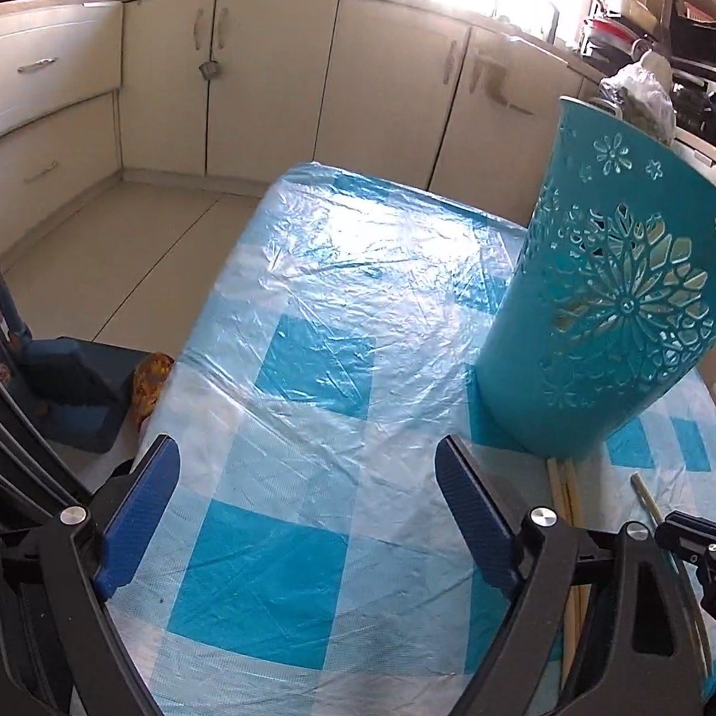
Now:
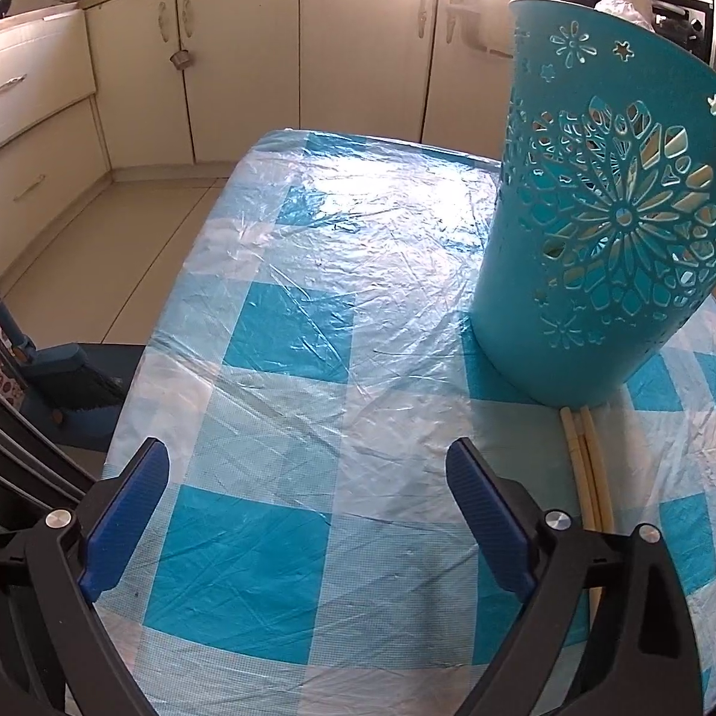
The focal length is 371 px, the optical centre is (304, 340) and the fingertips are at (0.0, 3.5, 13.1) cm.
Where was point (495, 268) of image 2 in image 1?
[507, 331]
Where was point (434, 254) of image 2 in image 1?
[447, 307]
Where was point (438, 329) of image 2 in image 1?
[447, 378]
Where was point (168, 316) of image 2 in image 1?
[200, 334]
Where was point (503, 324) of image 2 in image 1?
[507, 381]
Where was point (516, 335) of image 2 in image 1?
[517, 391]
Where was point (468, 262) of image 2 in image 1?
[476, 318]
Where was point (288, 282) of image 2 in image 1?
[315, 318]
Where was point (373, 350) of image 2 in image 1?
[390, 391]
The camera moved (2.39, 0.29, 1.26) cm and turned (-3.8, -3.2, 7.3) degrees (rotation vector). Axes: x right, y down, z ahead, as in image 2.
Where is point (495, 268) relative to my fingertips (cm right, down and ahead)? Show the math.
Match in image 1: (507, 331)
Lens distortion: too large to triangulate
Depth ≈ 14.8 cm
Right of the camera ≈ 8.6 cm
Down from the camera ≈ -3.2 cm
From the fingertips = (right, down, depth) - fingertips = (8.6, -3.2, 14.8) - (0.0, 3.5, 13.1) = (8.6, -6.7, 1.7) cm
Between the fingers? no
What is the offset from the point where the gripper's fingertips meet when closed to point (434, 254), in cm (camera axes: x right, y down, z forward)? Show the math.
Match in image 1: (447, 307)
Lens distortion: small
Corrected for the turn = (447, 307) rotated by (3.8, 3.2, -7.3) degrees = (466, 261)
Shift in x = 466 - 434 = 32 px
Pixels from centre = 466 - 304 = 162 px
Depth = (focal length * move right - pixels from centre * move ahead) / shift = (371 * 2.39 - 162 * 1.26) / 32 = (886.69 - 204.12) / 32 = 682.57 / 32 = 21.3 cm
Right of the camera ≈ 7.9 cm
Down from the camera ≈ -5.3 cm
From the fingertips = (right, down, depth) - fingertips = (7.9, -5.3, 21.3) - (0.0, 3.5, 13.1) = (7.9, -8.8, 8.2) cm
Between the fingers? no
